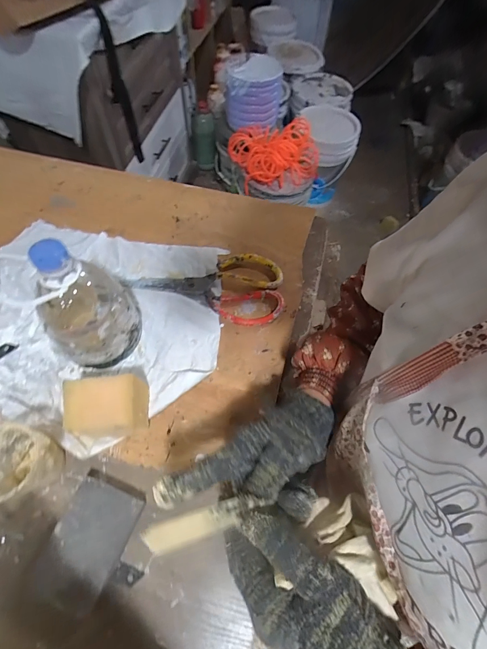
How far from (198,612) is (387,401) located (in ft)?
0.904

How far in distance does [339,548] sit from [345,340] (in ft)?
0.586

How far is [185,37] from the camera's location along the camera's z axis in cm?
140.8

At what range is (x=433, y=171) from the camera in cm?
168.4

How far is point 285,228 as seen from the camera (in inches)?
21.51

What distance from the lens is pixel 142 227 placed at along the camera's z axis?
53.8 cm

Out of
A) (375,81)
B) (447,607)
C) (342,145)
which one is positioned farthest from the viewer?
(375,81)

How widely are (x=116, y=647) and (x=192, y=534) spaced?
0.537 ft

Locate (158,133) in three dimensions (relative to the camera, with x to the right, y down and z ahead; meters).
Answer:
(-0.330, -0.738, 1.247)

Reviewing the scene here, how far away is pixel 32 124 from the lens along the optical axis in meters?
0.987

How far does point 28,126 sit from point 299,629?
1346 millimetres

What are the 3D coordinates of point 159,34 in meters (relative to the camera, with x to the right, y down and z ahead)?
(-0.282, -0.970, 1.081)

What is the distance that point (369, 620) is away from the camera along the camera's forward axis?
0.689ft

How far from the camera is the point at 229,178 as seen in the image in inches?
60.91

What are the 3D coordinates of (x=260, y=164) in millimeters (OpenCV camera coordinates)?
(63, -585, 1178)

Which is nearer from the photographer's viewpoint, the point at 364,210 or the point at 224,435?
the point at 224,435

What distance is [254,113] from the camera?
1.295 meters

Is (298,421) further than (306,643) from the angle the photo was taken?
Yes

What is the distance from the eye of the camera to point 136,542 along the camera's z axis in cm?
33.2

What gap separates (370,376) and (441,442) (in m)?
0.082

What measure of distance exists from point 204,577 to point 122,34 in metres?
1.253

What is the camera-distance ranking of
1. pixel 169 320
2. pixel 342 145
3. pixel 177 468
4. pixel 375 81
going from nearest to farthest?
pixel 177 468 < pixel 169 320 < pixel 342 145 < pixel 375 81

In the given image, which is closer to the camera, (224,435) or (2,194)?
(224,435)
